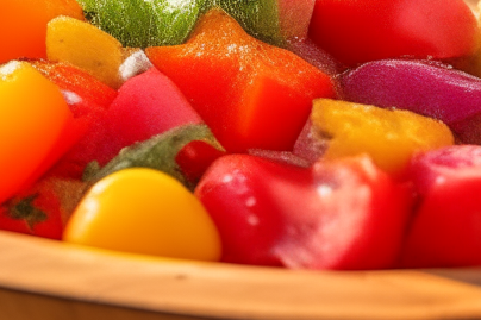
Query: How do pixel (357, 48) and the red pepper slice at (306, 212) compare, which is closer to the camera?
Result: the red pepper slice at (306, 212)
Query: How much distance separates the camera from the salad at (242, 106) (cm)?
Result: 34.6 cm
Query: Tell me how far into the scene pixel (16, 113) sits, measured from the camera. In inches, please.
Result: 12.9 in
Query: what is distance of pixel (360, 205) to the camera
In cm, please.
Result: 31.4 cm
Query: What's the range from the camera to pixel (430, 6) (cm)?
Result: 37.3 cm
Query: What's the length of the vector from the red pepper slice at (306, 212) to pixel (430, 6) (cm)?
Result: 6.9 cm
